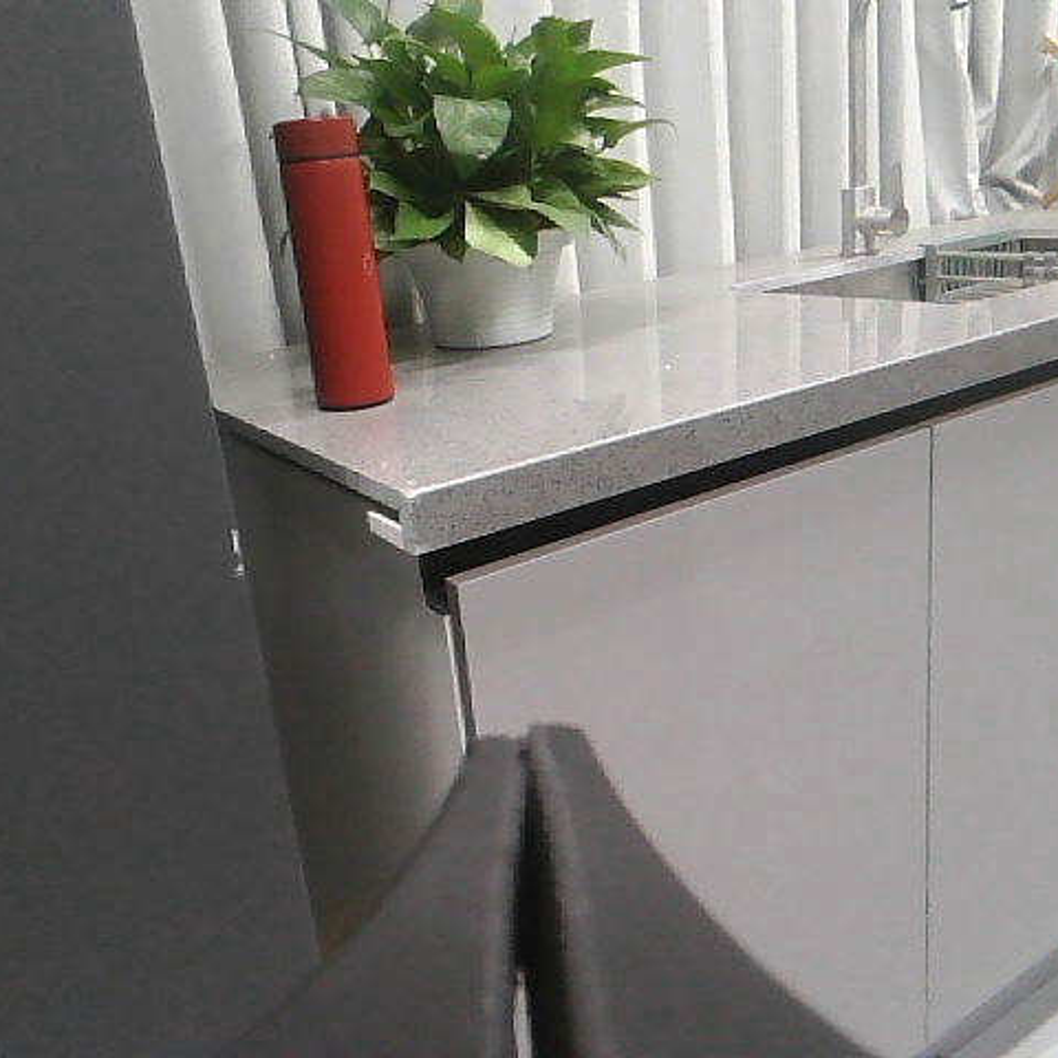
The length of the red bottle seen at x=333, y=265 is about 22 cm.
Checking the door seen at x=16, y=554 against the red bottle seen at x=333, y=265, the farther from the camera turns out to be the red bottle.
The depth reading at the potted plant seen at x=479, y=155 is 94 cm.
